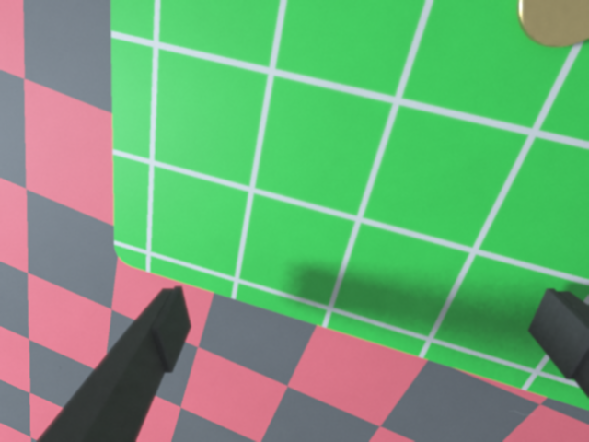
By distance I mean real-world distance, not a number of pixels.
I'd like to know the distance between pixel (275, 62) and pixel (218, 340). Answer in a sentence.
I get 4.4 inches.
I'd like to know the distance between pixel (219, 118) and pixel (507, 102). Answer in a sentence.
I get 3.2 inches.
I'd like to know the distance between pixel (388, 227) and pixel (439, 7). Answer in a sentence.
I get 2.4 inches.
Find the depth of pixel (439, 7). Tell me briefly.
3.2 inches from the camera.
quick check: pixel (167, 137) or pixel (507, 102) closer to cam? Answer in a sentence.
The closer one is pixel (507, 102).
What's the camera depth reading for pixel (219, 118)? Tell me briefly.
Close to 4.0 inches.
